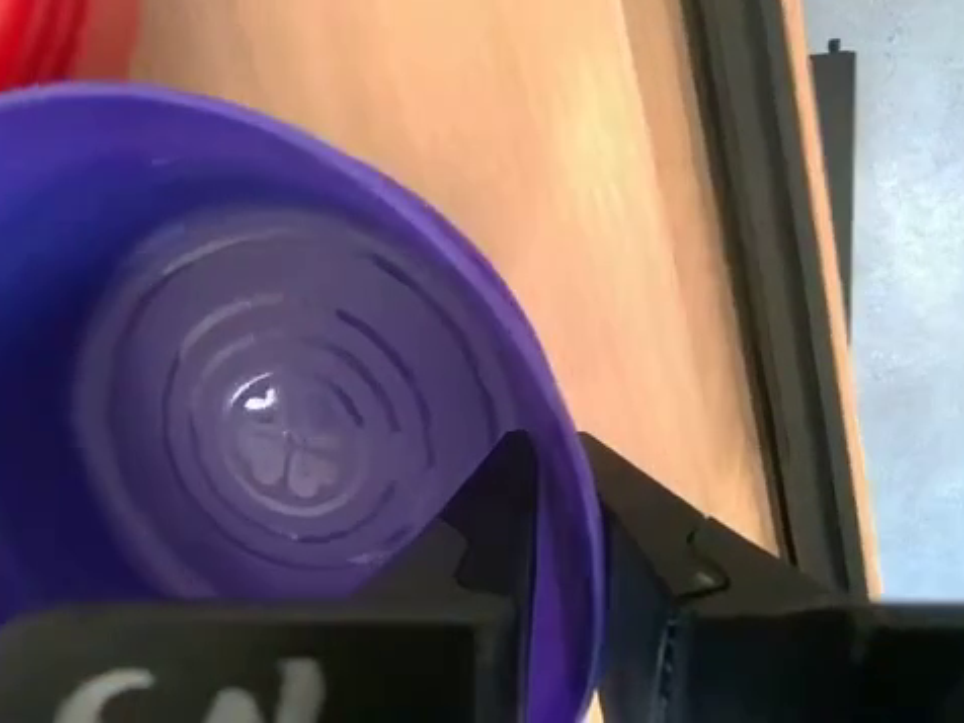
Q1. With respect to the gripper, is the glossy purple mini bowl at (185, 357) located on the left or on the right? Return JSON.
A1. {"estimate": "left"}

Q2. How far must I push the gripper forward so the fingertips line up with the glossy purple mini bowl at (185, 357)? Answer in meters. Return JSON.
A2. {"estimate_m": 0.03}

